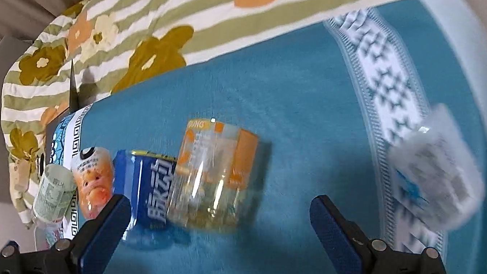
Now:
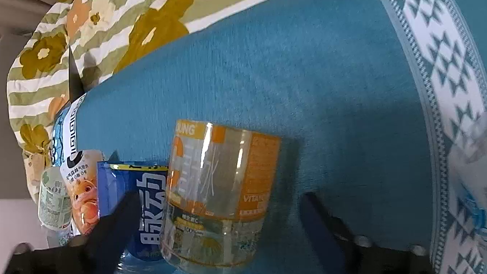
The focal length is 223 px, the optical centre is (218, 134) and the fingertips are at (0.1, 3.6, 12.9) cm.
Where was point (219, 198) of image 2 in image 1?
[217, 171]
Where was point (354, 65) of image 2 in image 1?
[315, 92]
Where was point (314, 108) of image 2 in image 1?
[283, 122]
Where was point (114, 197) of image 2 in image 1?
[130, 178]
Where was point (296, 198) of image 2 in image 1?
[268, 186]
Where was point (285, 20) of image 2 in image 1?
[268, 59]
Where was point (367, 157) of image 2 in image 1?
[321, 155]
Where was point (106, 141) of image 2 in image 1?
[113, 142]
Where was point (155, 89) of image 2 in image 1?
[162, 104]
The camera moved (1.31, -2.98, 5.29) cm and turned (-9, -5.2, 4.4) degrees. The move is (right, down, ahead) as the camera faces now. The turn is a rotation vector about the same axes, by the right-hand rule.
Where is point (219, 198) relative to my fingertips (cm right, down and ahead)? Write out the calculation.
Match in image 1: (217, 171)
Lens distortion: small
With the camera's turn undone = (217, 171) rotated by (9, 5.2, -4.4) degrees = (239, 135)
Disparity in y = 135 - 198 = -63 px
Pixels from centre = 135 - 134 = 1 px
Depth = (focal length * move down - pixels from centre * move ahead) / disparity = (223 * (-2.98) - 1 * 5.29) / (-63) = (-664.54 - 5.29) / (-63) = -669.83 / (-63) = 10.6 cm
Right of the camera = (x - centre x) * depth / focal length = (219 - 218) * 10.6 / 223 = 0.0 cm
Down from the camera = (y - centre y) * depth / focal length = (198 - 134) * 10.6 / 223 = 3.0 cm
Offset = (right, down, depth) - fingertips = (0.0, 3.0, 10.6) - (0.1, 3.6, 12.9) = (-0.1, -0.6, -2.3) cm
Between the fingers? maybe
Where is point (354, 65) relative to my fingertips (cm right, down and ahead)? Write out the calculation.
Match in image 1: (315, 92)
Lens distortion: too large to triangulate
Estimated depth: about 11.9 cm
Right of the camera: about 8.8 cm
Down from the camera: about -4.5 cm
Offset = (right, down, depth) - fingertips = (8.8, -4.5, 11.9) - (0.1, 3.6, 12.9) = (8.7, -8.1, -1.0) cm
Between the fingers? no
